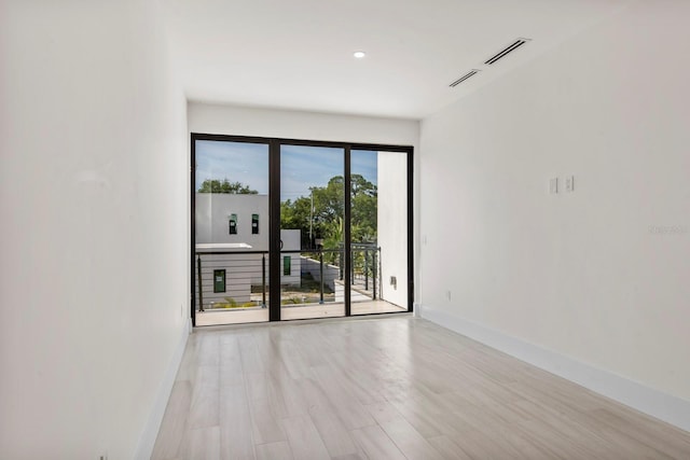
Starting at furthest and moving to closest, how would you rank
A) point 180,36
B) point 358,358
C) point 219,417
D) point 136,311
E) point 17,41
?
1. point 358,358
2. point 180,36
3. point 219,417
4. point 136,311
5. point 17,41

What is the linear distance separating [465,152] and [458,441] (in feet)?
10.7

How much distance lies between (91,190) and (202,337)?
11.9 feet

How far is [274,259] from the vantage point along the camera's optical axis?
526 cm

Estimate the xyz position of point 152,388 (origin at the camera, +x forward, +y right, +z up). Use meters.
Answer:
(2.36, -1.08, -0.89)

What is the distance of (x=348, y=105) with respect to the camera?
4.99 meters

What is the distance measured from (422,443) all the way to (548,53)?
3.17 meters

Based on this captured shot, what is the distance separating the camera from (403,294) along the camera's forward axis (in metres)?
5.84

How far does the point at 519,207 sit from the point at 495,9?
68.9 inches

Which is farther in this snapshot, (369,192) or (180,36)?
(369,192)

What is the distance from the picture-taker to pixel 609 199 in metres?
2.98

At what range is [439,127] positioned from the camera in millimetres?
5305

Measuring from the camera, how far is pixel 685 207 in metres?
2.49

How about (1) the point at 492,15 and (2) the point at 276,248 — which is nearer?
(1) the point at 492,15

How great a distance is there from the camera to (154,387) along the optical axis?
2.43 meters

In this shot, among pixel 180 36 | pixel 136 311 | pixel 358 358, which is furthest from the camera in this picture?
pixel 358 358

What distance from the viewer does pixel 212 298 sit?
515 cm

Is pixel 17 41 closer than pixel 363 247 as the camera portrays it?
Yes

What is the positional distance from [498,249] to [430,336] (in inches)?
48.6

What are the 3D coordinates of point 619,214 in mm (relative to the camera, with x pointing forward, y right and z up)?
(2910, 1888, 104)

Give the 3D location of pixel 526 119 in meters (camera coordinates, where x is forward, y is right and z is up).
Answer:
(3.79, 1.63, 1.00)

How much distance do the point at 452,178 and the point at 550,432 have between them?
3.17m

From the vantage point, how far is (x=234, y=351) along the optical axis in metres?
4.04
